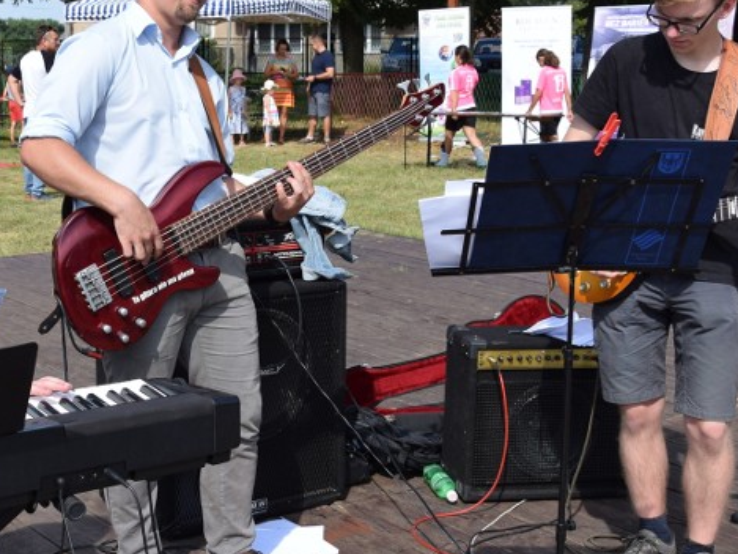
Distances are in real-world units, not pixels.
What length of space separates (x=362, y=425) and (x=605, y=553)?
3.65ft

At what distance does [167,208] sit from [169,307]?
298mm

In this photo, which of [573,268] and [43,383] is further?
[573,268]

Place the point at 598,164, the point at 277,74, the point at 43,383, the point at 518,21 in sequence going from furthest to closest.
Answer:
the point at 277,74, the point at 518,21, the point at 598,164, the point at 43,383

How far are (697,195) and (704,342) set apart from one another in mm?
585

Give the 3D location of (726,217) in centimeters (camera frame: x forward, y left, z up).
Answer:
(355, -108, 18)

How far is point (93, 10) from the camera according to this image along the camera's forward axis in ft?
63.0

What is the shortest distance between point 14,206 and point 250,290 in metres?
8.68

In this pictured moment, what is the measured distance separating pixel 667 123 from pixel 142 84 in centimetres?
167

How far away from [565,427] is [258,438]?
124cm

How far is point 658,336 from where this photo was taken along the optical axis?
3.78 metres

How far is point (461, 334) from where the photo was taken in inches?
177

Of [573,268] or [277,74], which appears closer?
[573,268]

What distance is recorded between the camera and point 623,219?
10.7ft

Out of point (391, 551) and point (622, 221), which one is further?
point (391, 551)

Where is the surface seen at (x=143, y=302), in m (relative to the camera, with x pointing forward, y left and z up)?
(3.26, 0.66, -0.08)

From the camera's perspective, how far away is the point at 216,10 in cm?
1910

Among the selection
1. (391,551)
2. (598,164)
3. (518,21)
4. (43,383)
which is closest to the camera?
(43,383)

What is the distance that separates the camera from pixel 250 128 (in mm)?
22697

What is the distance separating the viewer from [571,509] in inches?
176

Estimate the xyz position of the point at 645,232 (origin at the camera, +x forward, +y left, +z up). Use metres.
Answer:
(3.33, -0.79, 0.13)

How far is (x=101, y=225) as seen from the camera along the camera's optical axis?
319cm

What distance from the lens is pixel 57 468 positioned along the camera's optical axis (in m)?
2.25
